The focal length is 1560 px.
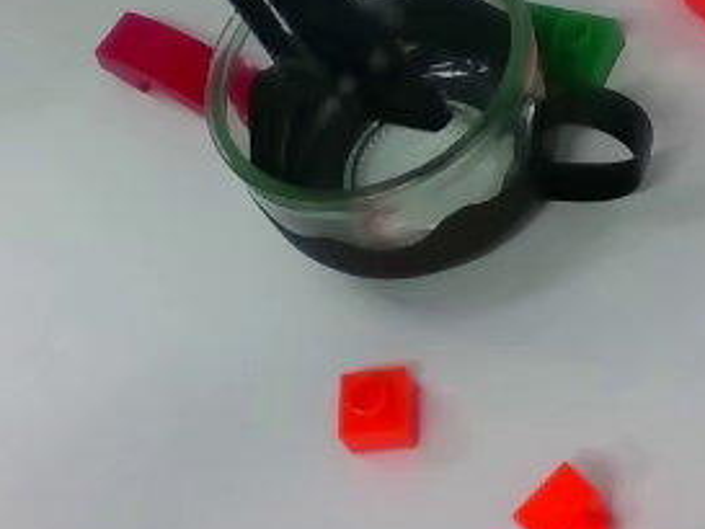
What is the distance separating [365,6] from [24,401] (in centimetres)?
12.8

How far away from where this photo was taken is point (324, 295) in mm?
373

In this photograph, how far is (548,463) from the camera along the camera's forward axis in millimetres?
333

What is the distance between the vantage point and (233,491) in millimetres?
356

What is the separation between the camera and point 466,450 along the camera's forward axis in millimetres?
342

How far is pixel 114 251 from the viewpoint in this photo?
40.2 centimetres

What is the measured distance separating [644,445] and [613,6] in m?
0.116

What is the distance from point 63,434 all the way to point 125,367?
2.1cm

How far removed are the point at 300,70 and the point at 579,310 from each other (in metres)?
0.084

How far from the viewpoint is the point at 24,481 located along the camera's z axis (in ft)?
1.236

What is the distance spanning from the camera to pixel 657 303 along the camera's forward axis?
34.3 centimetres

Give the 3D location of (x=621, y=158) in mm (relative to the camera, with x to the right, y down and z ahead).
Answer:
(62, -24, 361)

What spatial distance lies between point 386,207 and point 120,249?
3.96 inches

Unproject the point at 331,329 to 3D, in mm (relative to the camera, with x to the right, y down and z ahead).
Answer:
(-5, 15, 368)

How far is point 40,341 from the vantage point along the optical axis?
0.395m

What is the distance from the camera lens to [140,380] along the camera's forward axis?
14.94 inches

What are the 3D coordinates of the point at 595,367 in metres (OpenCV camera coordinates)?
(0.052, 0.022, 0.340)

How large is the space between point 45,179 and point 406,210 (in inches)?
5.28
